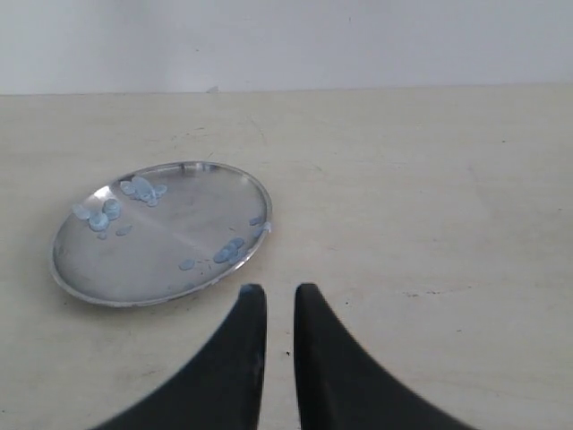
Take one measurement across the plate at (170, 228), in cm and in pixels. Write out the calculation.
Actual size ≈ 19.1 cm
Edge pixels: (50, 266), (270, 200)
Apparent size = √((270 - 50)² + (266 - 200)²) = 230 px
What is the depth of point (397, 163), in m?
0.475
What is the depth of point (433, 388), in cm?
26.3
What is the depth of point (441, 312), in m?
0.308
